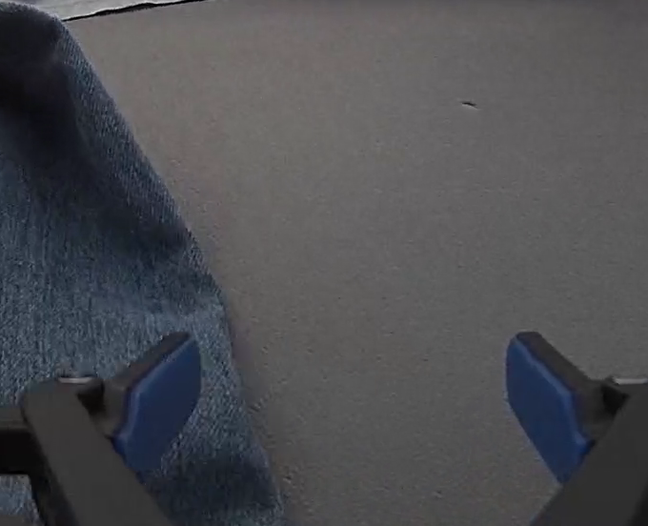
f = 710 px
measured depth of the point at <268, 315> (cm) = 22.2
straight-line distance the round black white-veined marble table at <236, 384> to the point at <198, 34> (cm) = not in frame
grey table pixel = <631, 176>
